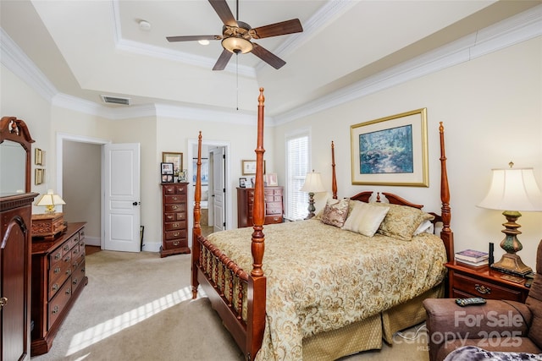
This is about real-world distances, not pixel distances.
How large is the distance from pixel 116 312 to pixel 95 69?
10.9 ft

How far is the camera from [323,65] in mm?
3377

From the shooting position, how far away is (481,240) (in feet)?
7.91

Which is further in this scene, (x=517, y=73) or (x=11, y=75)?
(x=11, y=75)

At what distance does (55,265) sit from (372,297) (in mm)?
2822

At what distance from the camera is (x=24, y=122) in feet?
10.00

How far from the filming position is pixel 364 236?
2615 mm

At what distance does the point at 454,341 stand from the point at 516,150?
1767mm

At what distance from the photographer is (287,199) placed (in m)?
5.39

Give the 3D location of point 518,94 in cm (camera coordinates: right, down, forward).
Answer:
(217, -76, 215)

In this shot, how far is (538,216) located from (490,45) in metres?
1.60

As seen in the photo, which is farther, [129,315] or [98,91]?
[98,91]

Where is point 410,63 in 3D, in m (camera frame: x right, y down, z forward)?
(1.65, -1.39, 2.92)

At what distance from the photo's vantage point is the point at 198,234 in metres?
3.04

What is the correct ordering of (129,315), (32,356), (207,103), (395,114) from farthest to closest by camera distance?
(207,103)
(395,114)
(129,315)
(32,356)

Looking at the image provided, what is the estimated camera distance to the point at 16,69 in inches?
109

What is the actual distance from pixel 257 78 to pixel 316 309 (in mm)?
4046

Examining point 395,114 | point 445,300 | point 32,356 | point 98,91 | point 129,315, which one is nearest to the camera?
point 445,300

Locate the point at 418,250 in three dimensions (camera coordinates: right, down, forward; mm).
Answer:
(1373, 653, 2289)

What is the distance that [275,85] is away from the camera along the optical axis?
14.4ft

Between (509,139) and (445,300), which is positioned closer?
(445,300)

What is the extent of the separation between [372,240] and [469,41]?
2.18m

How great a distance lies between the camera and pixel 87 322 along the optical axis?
8.07ft
